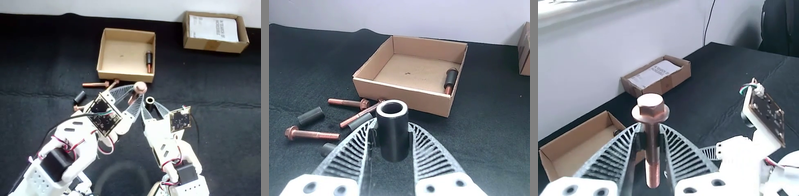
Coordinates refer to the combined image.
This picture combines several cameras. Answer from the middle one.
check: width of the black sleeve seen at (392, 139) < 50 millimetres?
yes

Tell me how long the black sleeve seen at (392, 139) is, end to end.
about 42 millimetres

